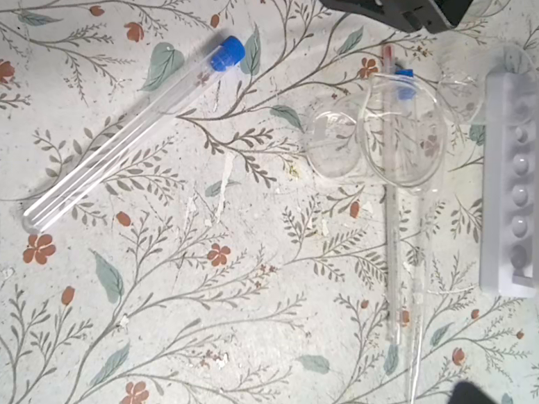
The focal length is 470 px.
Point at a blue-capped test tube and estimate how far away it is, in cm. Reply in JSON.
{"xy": [201, 73], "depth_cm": 29.4}
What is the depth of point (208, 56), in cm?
29.6
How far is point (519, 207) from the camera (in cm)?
33.8
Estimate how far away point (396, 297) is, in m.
0.329
